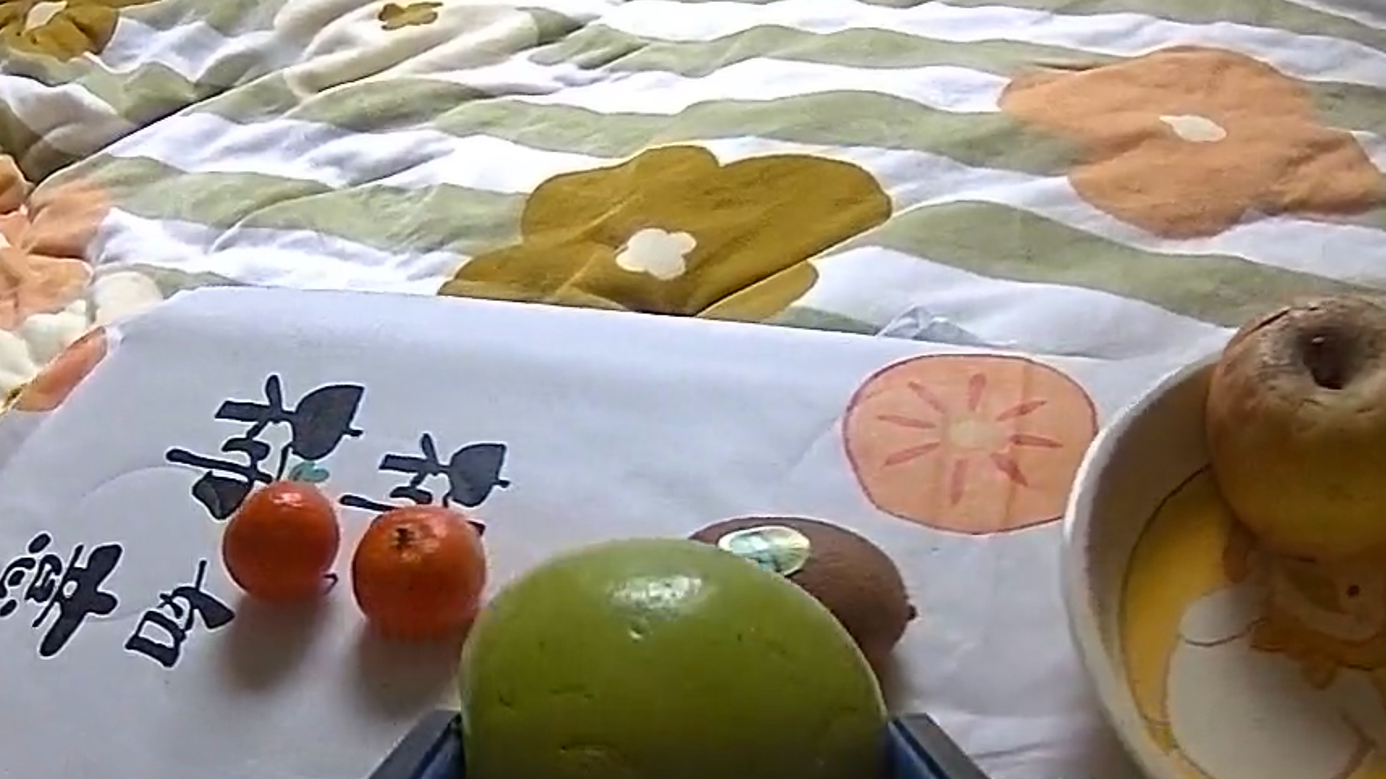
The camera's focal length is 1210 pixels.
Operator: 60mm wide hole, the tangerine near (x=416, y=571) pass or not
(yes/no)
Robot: yes
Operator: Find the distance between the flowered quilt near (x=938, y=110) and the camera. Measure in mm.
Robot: 865mm
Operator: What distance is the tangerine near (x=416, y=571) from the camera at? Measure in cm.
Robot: 32.6cm
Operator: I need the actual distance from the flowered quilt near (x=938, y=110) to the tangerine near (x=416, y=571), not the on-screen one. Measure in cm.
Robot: 67.0cm
